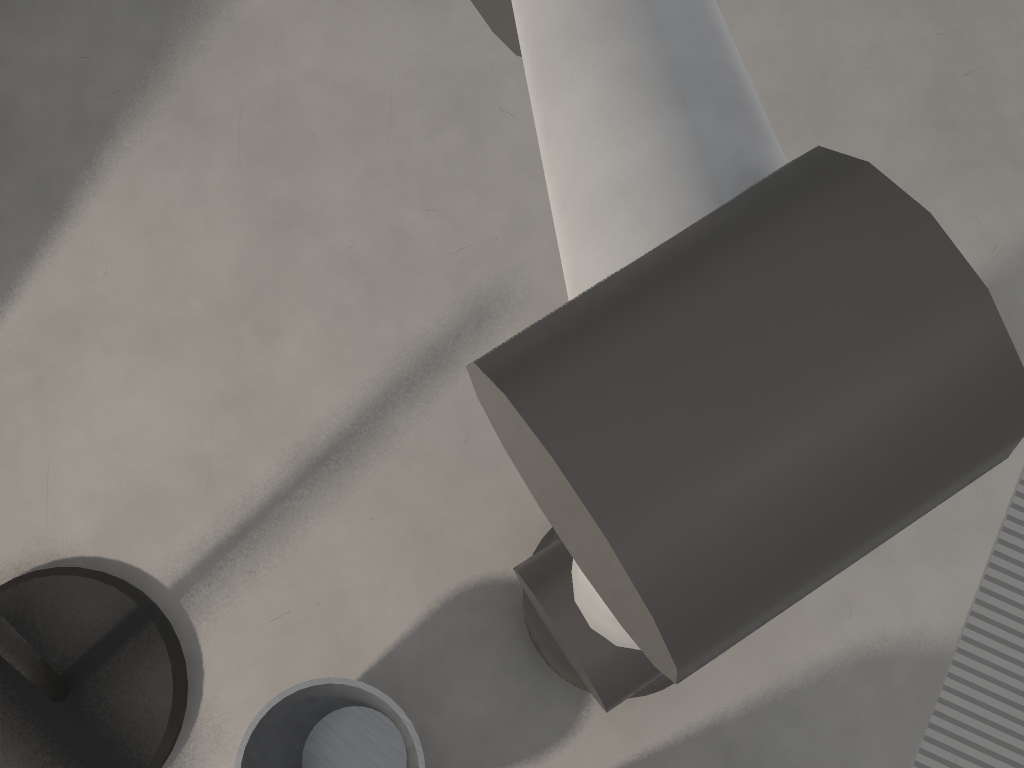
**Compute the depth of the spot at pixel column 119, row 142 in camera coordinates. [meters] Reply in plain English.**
0.781 meters.

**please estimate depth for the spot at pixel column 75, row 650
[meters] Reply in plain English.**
It's about 0.696 meters away.

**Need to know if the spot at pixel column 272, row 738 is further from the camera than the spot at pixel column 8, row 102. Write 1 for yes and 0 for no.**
0

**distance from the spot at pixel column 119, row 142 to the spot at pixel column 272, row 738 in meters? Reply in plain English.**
Approximately 0.380 meters.

